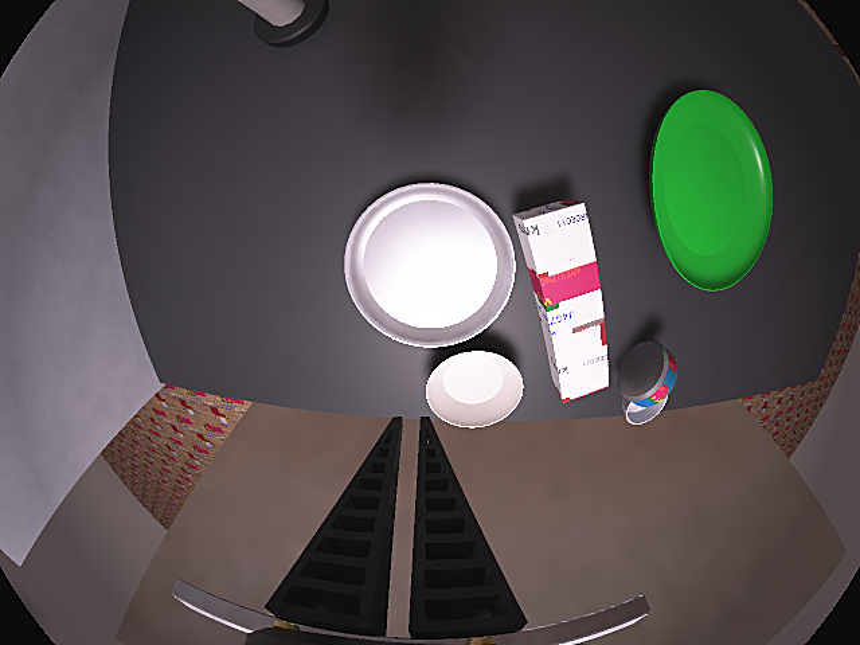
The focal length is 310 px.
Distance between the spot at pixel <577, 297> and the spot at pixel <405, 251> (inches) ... 7.4 inches
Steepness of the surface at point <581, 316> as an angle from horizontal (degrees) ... 0 degrees
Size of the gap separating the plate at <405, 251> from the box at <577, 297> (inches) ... 0.5 inches
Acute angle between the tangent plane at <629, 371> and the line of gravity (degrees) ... 0 degrees
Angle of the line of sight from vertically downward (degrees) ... 26 degrees
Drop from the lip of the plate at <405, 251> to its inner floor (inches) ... 0.6 inches
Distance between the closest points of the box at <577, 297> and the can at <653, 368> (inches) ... 1.2 inches
